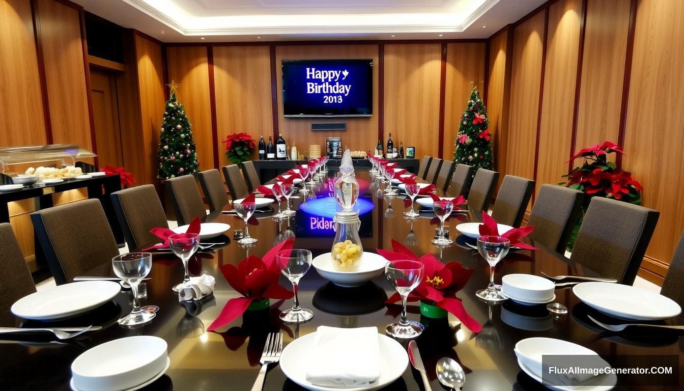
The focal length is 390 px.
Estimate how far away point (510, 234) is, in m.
1.393
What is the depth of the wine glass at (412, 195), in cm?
198.7
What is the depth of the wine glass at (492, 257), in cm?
101.0
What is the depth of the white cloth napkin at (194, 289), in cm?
99.6
